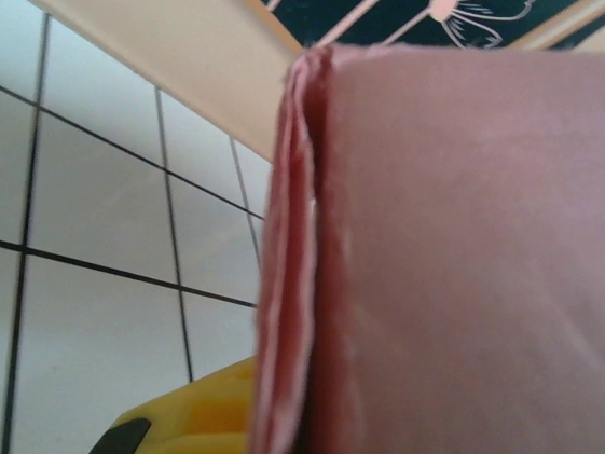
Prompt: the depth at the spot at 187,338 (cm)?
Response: Depth: 26.3 centimeters.

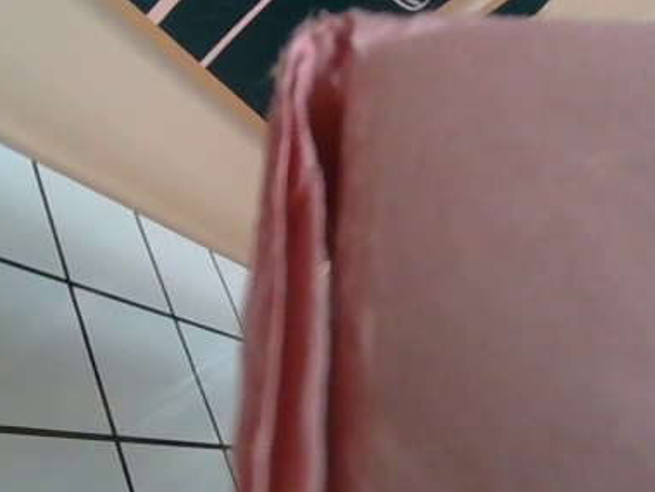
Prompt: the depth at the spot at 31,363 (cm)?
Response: Depth: 32.0 centimeters.

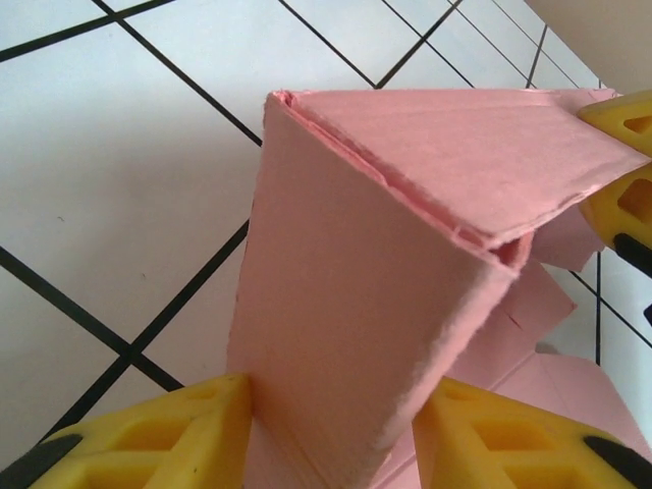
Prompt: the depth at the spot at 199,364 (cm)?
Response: Depth: 12.5 centimeters.

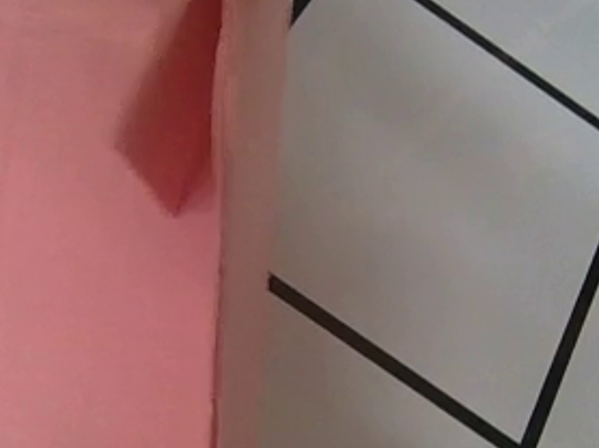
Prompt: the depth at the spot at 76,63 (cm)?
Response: Depth: 14.5 centimeters.

